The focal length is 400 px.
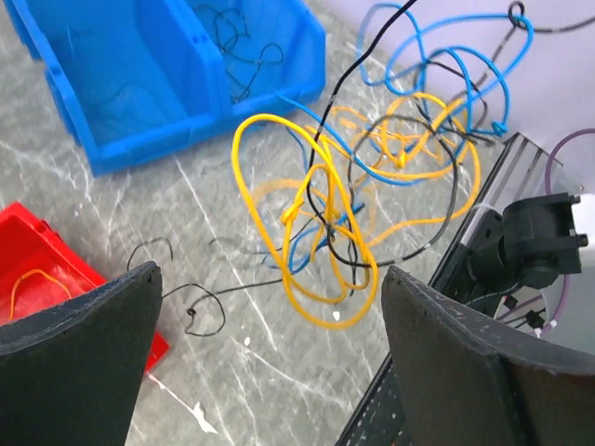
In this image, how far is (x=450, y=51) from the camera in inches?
25.85

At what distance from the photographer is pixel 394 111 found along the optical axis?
24.69 inches

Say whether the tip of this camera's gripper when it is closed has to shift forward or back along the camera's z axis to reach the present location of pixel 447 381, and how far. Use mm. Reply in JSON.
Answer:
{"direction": "back", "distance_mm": 61}

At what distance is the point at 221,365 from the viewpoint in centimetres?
40.1

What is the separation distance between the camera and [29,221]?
0.331 meters

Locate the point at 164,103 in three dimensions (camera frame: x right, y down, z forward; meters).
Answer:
(-0.171, -0.153, 0.509)

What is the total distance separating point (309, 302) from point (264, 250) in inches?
3.09

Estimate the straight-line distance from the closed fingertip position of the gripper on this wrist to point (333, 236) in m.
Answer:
0.351

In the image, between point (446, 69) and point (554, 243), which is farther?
point (446, 69)

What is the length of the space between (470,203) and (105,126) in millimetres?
505

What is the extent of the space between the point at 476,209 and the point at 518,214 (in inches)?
6.10

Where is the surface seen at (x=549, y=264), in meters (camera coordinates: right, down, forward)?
(0.257, 0.042, 0.411)

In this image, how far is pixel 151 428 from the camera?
0.361 metres

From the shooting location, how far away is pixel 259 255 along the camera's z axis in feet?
1.520

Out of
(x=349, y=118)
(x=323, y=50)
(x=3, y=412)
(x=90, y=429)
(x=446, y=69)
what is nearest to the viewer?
(x=3, y=412)

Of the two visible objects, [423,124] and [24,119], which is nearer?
[24,119]

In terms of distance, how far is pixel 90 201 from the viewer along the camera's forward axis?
43.2 cm

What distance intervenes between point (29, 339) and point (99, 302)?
0.078 feet

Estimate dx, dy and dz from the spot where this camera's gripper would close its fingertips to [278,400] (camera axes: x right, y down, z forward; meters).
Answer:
(-0.010, 0.162, 0.254)

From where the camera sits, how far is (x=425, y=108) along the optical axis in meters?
0.650

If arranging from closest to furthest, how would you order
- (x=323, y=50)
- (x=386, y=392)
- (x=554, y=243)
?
1. (x=554, y=243)
2. (x=386, y=392)
3. (x=323, y=50)

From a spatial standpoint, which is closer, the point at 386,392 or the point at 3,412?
the point at 3,412

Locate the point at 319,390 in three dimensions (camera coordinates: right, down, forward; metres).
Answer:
(0.023, 0.175, 0.418)

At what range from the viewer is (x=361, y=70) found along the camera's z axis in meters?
0.645

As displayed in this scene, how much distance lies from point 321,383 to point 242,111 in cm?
31.9

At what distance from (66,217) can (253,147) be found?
234 millimetres

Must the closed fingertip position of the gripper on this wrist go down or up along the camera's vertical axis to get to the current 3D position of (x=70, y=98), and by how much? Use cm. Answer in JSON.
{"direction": "up", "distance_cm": 13.1}
